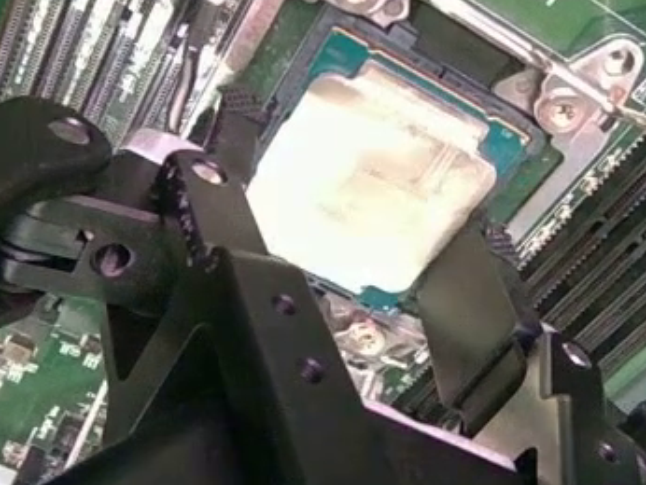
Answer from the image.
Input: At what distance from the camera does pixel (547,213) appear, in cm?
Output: 16.2 centimeters
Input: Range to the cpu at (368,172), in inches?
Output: 5.9 inches
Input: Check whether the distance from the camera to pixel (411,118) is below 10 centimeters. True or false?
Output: false
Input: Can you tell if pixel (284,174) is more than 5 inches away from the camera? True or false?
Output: true
